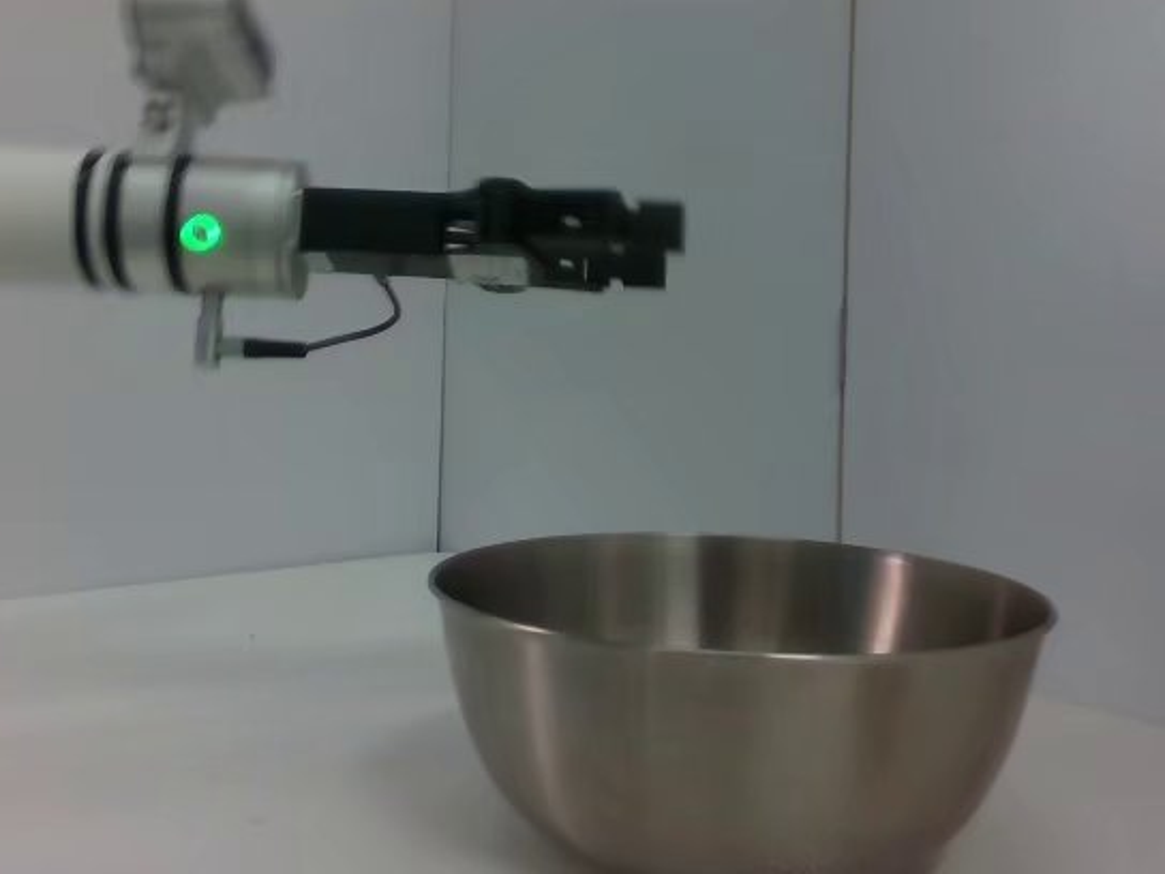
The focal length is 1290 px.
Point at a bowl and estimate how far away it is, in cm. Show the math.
Position in the image: (690, 703)
Opposite edges: (461, 703), (1024, 703)
Size in pixels = 1024 − 461 = 563 px
True size ≈ 18.2 cm
Distance = focal length × true size / size in pixels = 1290 × 18.2 / 563 = 41.7 cm
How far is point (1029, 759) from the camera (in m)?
0.581
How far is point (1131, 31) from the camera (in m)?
0.646
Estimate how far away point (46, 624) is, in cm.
79.8
